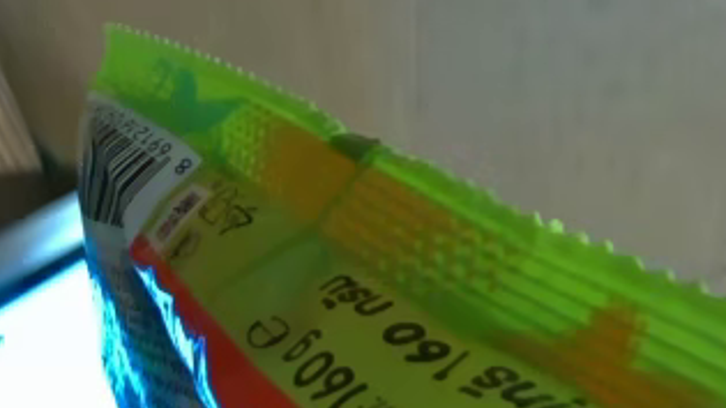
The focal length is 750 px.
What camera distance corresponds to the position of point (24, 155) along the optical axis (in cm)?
26.0

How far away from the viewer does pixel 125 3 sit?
241 millimetres

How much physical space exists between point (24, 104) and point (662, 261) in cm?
22.8

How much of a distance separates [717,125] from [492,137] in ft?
0.22

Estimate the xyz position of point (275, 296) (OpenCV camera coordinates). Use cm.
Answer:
(-1.1, 1.2, 9.2)

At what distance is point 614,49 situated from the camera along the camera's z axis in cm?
22.1

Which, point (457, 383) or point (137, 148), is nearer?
point (457, 383)

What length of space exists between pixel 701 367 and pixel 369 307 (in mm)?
36

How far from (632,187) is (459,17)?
0.08 metres

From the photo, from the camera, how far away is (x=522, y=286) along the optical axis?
0.08m

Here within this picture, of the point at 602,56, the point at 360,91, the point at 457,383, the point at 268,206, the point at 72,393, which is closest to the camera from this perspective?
the point at 457,383

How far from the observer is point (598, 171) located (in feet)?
0.79

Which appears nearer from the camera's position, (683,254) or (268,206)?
(268,206)

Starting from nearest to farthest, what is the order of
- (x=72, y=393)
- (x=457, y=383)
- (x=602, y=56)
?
(x=457, y=383)
(x=72, y=393)
(x=602, y=56)

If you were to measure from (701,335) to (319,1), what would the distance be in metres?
0.18

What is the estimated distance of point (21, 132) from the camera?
0.26 m

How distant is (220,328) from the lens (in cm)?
9.2

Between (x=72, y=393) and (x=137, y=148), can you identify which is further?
(x=72, y=393)

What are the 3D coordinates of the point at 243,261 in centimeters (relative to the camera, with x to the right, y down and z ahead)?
(-1.6, 0.8, 9.8)

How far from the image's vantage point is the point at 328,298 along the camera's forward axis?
0.292 ft

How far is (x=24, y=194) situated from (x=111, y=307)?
0.08 m

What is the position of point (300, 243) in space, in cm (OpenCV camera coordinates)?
(-0.8, 0.5, 9.6)

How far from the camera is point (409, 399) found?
0.248 feet
